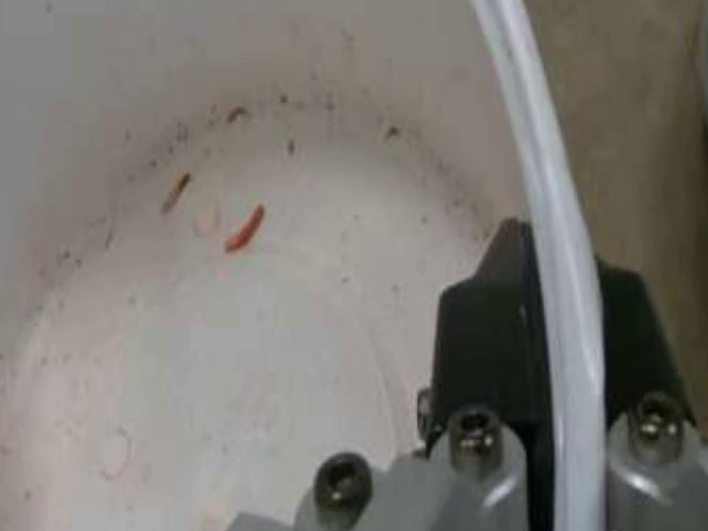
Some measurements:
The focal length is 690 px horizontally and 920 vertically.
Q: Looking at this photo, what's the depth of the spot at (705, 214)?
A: Roughly 71.1 cm.
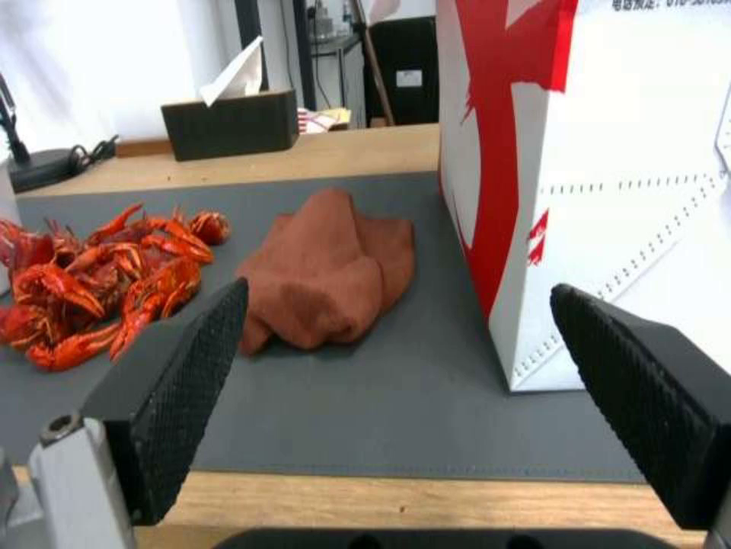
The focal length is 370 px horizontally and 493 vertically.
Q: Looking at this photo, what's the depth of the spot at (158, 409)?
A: Roughly 7.7 cm.
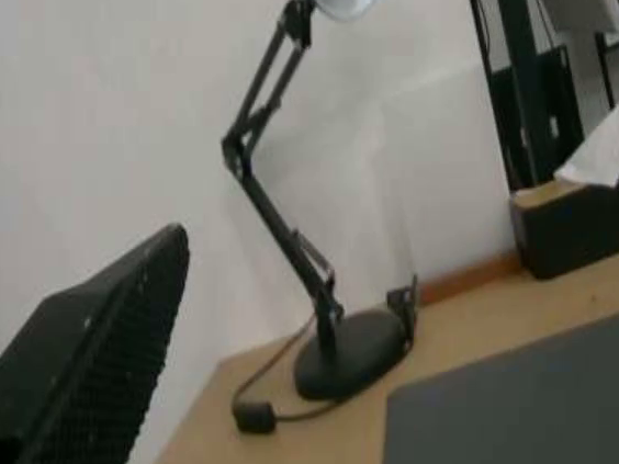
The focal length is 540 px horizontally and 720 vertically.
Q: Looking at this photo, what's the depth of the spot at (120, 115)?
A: Roughly 87.2 cm.
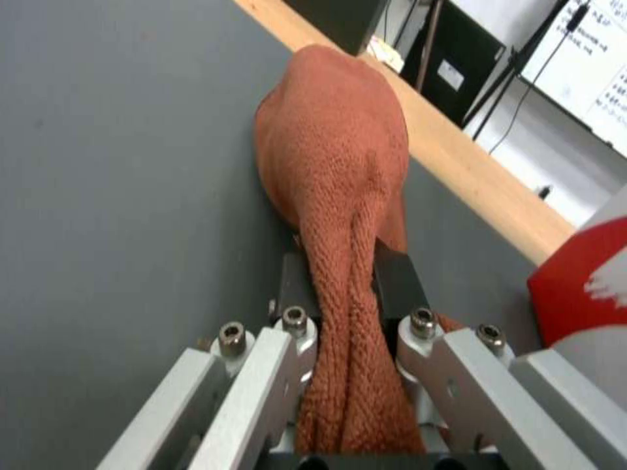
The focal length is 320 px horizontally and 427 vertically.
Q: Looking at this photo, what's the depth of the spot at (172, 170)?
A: Roughly 17.4 cm.
